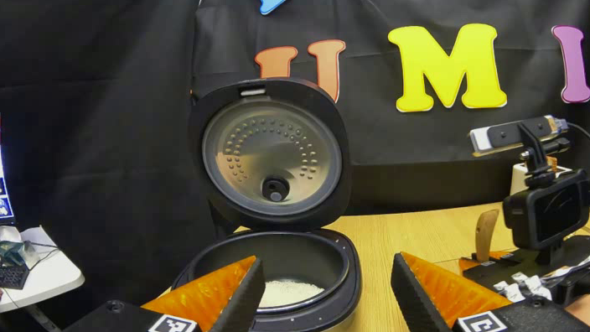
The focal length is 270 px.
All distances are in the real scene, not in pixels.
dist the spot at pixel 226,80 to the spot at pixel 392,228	79.1 centimeters.
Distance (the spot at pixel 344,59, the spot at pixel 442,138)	41.1 centimeters.
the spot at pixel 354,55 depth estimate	74.7 centimeters.
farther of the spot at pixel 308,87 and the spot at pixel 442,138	The spot at pixel 442,138.
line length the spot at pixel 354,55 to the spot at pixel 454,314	82.4 centimeters.
